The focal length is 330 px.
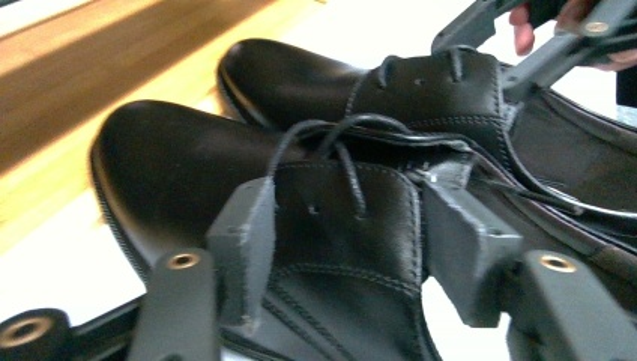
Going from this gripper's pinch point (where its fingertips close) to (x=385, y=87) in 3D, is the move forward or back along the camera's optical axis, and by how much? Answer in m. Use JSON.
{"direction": "forward", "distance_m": 0.042}

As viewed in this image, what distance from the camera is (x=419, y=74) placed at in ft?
0.491

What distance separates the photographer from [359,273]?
103 mm

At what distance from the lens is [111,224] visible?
6.69 inches

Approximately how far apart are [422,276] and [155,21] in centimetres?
34.7

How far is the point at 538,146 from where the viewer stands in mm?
173

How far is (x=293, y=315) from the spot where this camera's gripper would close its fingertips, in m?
0.044

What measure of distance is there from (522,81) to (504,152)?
3.7cm

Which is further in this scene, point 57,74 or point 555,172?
point 57,74

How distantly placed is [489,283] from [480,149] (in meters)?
0.075

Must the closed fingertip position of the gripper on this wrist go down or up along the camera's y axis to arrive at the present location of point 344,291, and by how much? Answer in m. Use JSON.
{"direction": "down", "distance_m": 0.028}

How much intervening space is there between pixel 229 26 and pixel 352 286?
0.305 meters

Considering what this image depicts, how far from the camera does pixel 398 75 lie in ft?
0.507

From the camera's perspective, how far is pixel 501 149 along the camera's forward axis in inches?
5.10

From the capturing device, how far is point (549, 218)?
0.389 feet

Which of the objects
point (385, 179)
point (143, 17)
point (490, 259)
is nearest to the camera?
point (490, 259)

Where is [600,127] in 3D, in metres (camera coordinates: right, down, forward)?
(0.145, -0.028, 0.167)

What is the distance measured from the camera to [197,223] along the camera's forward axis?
5.17 inches

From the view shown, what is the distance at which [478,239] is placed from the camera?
2.73 inches

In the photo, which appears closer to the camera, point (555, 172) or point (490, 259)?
point (490, 259)

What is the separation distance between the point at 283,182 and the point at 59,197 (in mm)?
168

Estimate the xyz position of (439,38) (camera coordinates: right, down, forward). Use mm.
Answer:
(65, -76, 174)

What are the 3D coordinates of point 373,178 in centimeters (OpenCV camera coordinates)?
(1.6, -0.1, 9.4)

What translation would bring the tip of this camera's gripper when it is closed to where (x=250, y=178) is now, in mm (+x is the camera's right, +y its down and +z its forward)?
(-37, -8, 15)

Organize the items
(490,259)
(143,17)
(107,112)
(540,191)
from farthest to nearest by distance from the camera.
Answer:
1. (143,17)
2. (107,112)
3. (540,191)
4. (490,259)

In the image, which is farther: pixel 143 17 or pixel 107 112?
pixel 143 17
